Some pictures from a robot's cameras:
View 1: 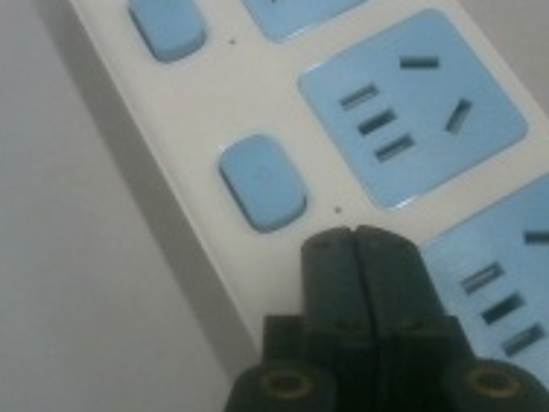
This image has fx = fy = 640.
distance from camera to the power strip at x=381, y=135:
12.0 centimetres
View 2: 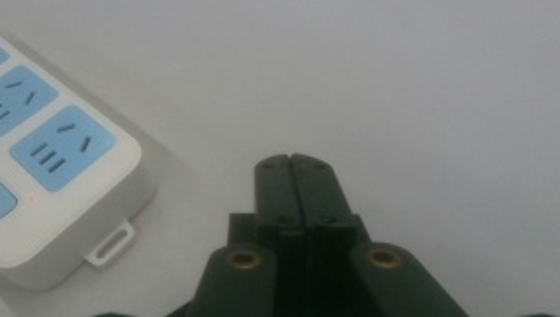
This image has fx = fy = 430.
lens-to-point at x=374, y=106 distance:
22.4 centimetres
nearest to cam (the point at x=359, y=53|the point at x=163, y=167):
the point at x=163, y=167
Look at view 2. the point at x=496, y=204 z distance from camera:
19.3 centimetres
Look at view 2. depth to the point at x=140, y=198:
17.9 centimetres
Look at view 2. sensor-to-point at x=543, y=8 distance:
27.1 centimetres
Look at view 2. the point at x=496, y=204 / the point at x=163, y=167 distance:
15.2 centimetres
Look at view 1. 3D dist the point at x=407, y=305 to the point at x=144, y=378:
7.6 centimetres
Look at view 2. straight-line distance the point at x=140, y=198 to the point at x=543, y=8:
26.4 centimetres
